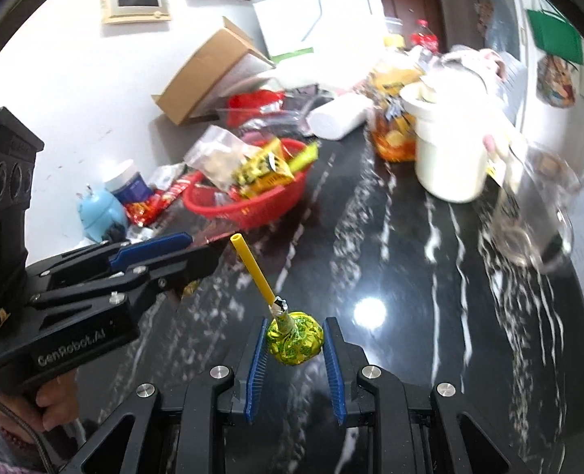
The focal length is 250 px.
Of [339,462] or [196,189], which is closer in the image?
[339,462]

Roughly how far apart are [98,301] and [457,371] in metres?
0.228

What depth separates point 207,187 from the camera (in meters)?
0.320

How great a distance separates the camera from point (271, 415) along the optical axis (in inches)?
6.10

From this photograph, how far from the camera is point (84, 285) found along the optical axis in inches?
3.24

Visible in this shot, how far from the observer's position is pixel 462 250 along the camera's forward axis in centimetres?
21.7

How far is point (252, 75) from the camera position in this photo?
53.0cm

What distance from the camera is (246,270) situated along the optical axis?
268 millimetres

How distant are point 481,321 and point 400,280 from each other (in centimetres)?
8.8

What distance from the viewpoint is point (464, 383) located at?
0.132 m

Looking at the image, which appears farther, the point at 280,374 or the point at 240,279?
the point at 240,279

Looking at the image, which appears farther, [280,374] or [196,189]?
[196,189]

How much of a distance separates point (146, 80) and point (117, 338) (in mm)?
659

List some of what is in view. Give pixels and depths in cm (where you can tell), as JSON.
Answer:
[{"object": "yellow-green wrapped lollipop", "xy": [297, 339], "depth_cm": 10.1}, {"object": "blue toy", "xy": [98, 213], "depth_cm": 33.7}, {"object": "yellow stick", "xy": [252, 270]}, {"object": "red basket", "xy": [252, 213], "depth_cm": 27.4}]

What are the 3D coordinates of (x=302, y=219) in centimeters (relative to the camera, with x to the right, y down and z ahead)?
(1.3, -2.1, 30.8)

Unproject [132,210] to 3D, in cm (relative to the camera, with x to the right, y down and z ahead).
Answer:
(-30.2, -5.7, 40.2)

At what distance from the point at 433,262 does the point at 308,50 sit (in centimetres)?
69.8

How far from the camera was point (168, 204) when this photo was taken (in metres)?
0.429
